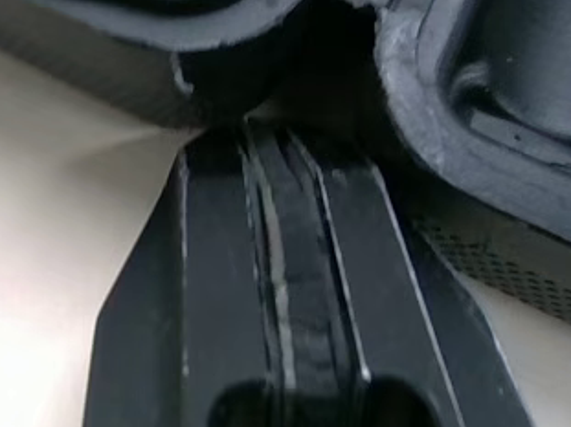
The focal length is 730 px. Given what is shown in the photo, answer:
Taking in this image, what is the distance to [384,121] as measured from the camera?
69mm

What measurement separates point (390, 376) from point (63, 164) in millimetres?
55

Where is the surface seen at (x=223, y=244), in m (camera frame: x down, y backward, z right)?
(0.003, -0.062, -0.005)

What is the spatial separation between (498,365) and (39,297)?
0.179 feet

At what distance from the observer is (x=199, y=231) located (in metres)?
0.063

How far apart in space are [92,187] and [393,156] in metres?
0.042

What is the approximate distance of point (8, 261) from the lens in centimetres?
8.9

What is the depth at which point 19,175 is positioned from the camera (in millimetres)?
93

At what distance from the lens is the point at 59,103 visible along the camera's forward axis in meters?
0.095

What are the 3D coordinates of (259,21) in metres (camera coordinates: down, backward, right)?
(-0.018, -0.067, -0.002)

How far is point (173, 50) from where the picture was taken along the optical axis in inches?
2.58

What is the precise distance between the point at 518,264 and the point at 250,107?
0.033 m

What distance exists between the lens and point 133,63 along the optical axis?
72mm

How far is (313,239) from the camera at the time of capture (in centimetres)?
6.4

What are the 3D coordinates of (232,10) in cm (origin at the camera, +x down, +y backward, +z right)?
(-2.0, -6.7, -0.5)

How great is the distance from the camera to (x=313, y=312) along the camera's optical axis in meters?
0.060
